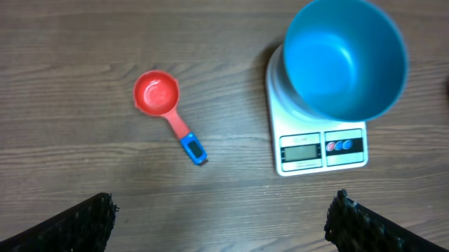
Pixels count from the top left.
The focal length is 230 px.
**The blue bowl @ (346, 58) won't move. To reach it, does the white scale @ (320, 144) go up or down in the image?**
up

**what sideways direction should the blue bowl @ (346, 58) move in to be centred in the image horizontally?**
left

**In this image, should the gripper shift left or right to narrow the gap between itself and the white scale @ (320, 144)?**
right

